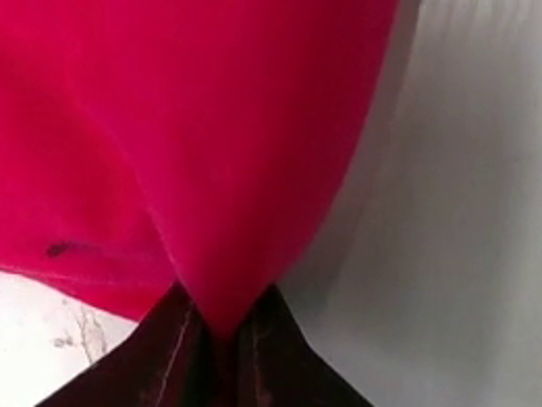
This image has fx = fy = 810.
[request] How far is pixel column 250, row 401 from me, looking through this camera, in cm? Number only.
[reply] 9.7
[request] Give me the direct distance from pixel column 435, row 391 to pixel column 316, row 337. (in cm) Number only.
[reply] 2.3
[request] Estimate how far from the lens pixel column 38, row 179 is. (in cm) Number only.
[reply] 14.8
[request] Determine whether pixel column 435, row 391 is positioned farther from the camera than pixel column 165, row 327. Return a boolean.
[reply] True
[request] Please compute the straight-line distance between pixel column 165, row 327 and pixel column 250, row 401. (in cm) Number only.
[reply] 2.3
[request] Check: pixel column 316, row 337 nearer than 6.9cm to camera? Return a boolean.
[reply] False
